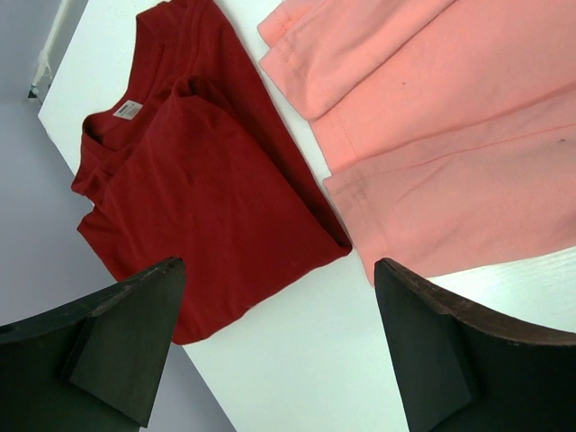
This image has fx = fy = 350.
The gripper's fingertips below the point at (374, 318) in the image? No
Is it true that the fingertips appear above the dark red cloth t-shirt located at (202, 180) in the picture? No
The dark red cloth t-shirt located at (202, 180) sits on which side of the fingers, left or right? Left
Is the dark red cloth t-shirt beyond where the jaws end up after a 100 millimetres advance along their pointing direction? Yes
